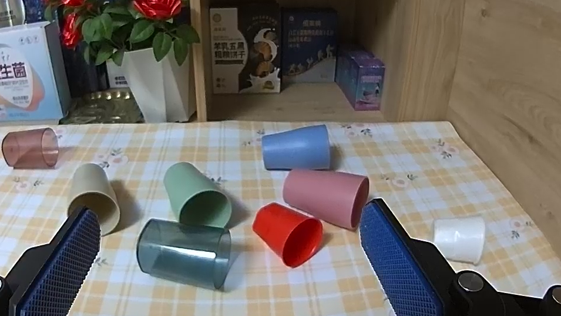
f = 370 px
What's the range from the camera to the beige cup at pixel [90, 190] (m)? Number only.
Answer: 0.430
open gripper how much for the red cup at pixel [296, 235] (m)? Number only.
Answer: 0.054
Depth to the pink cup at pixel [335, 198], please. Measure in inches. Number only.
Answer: 16.9
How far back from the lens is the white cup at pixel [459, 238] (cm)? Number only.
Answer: 35.1
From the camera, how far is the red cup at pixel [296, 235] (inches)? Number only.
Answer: 16.5
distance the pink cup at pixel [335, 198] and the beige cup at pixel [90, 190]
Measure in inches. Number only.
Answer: 12.1
